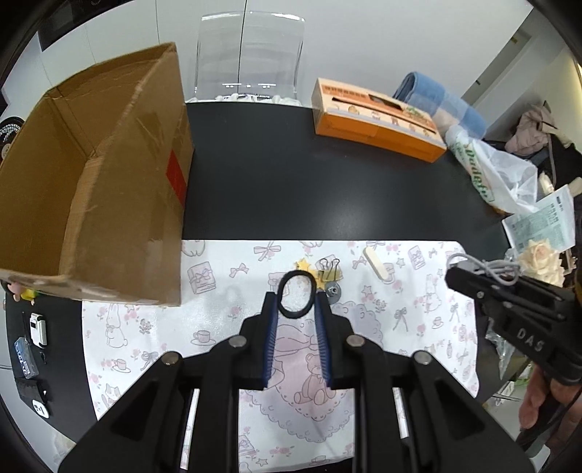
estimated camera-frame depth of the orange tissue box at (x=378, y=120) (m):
0.40
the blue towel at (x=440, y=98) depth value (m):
0.54
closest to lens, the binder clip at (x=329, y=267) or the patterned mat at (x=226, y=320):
patterned mat
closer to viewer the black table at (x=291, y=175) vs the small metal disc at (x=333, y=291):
small metal disc
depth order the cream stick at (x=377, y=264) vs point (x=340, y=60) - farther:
point (x=340, y=60)
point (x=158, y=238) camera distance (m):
0.21
